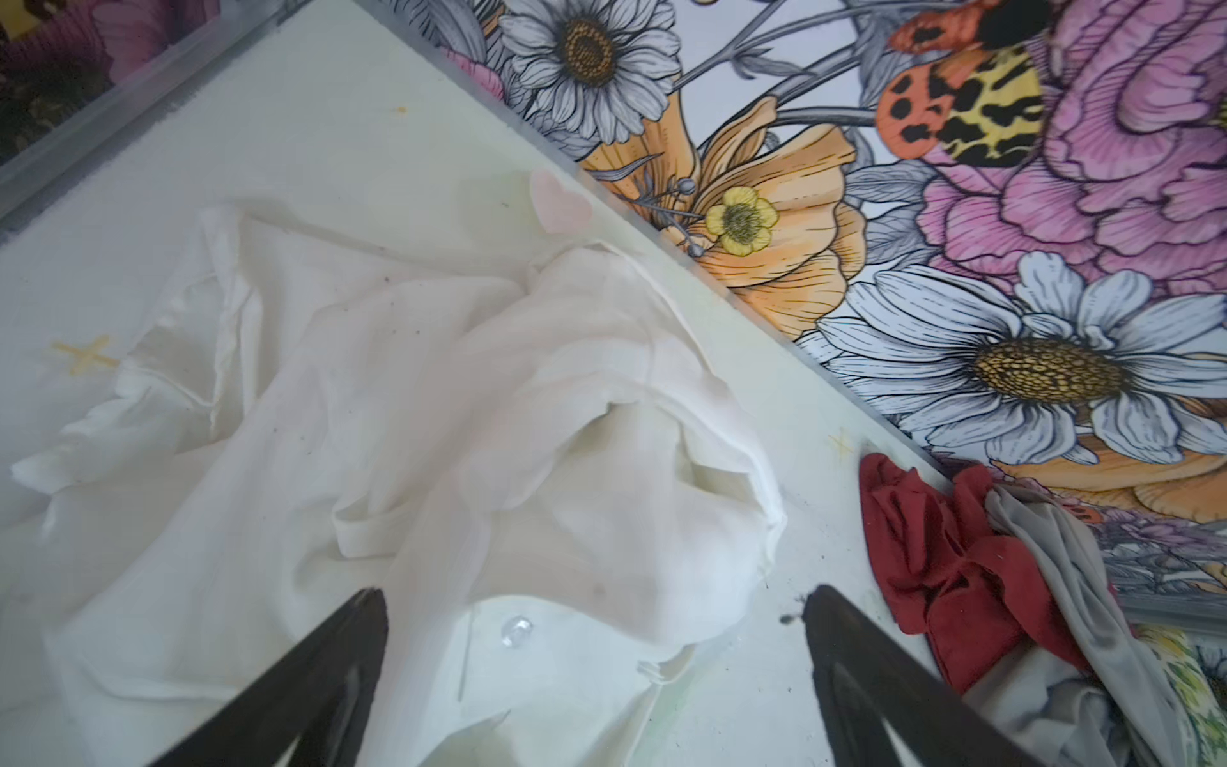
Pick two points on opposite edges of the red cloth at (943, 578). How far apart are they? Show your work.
True span ~ 13.5 cm
Edge pixels: (889, 606), (1019, 540)
Span in the image = sqrt((1019 - 889)**2 + (606 - 540)**2) = 146 px
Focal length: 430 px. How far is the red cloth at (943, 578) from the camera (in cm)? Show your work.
Depth = focal length * true span / span in the image = 430 * 13.5 / 146 = 39.8 cm
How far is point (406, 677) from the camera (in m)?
0.138
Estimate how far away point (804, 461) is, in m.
0.383
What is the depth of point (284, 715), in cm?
6.3
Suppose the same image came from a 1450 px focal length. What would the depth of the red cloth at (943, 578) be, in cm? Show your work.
Depth = focal length * true span / span in the image = 1450 * 13.5 / 146 = 134.1 cm
